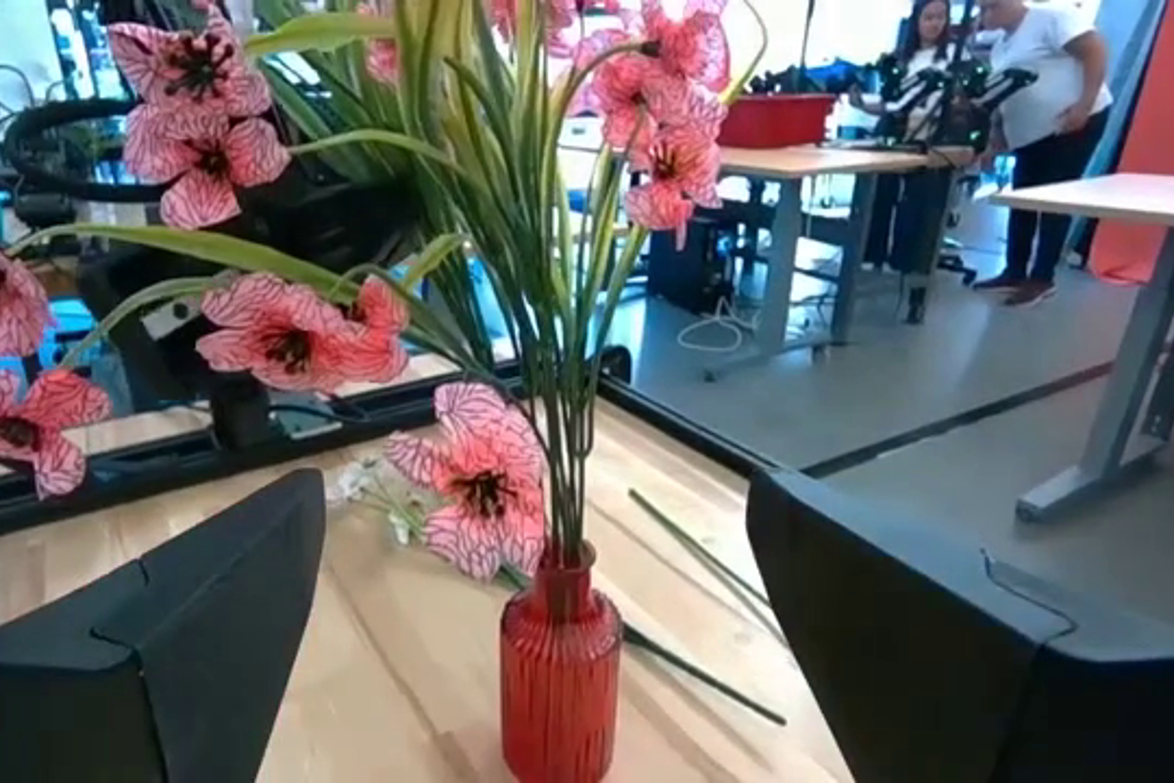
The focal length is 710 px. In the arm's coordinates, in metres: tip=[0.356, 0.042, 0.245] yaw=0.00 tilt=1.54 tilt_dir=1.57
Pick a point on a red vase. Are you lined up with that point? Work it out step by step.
Red vase: at (561, 620)
Spot straight below the gripper: below the image
Offset right in the image ≈ 0.018 m
Offset up in the image ≈ 0.161 m
Image right, in the arm's axes = (cos(yaw), sin(yaw)) = (cos(0.00), sin(0.00)) = (1.000, 0.000)
Image up, in the arm's axes = (-sin(yaw), cos(yaw)) = (0.000, 1.000)
Move = offset right × image right + offset up × image up = 0.018 × (1.000, 0.000) + 0.161 × (0.000, 1.000) = (0.018, 0.161) m
New position = tip + move = (0.356, 0.042) + (0.018, 0.161) = (0.374, 0.203) m
Distance to move = √(0.018² + 0.161²) = 0.162 m
Lined up (within 0.02 m)? 0.162 ≥ 0.02, so no
